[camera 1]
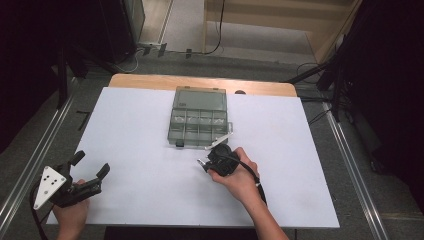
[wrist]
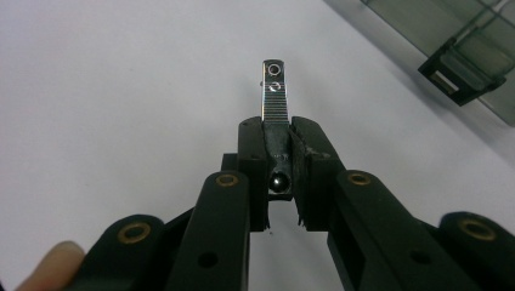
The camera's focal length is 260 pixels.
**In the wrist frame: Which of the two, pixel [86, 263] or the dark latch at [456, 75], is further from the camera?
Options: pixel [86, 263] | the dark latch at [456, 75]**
the dark latch at [456, 75]

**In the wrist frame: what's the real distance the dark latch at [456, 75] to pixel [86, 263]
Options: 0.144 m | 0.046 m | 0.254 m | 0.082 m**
0.144 m

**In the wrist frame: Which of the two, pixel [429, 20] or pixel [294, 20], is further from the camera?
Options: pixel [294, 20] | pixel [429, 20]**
pixel [294, 20]

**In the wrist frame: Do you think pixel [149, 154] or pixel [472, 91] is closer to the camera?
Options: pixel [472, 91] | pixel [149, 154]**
pixel [472, 91]

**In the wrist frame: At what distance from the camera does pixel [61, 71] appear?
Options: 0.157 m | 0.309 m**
0.157 m

